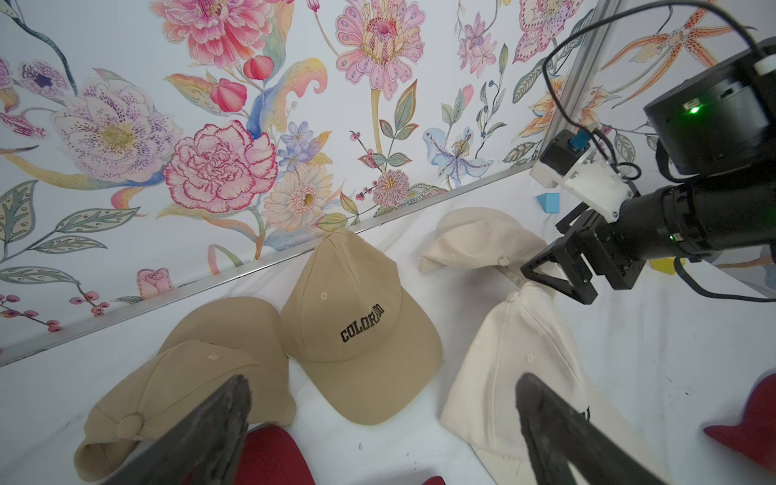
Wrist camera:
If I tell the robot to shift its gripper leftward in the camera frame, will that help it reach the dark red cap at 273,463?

Yes

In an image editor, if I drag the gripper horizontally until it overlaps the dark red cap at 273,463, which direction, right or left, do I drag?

Left

